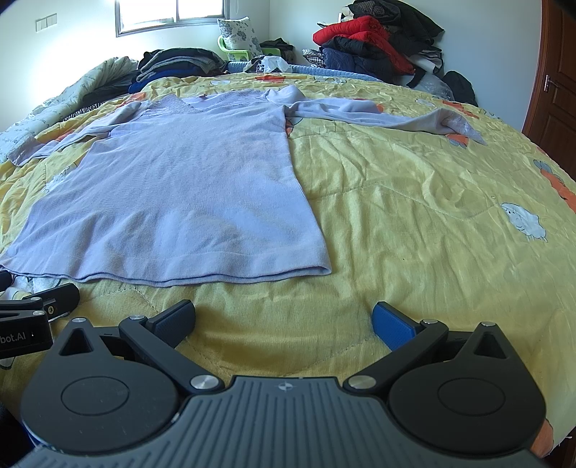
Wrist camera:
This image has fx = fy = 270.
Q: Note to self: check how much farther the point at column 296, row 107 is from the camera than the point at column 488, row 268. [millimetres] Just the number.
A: 222
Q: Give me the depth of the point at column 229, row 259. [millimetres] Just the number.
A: 167
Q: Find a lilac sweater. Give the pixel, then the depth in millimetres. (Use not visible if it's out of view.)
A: column 172, row 187, 230 mm
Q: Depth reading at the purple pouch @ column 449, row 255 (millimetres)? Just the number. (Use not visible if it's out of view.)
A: not visible
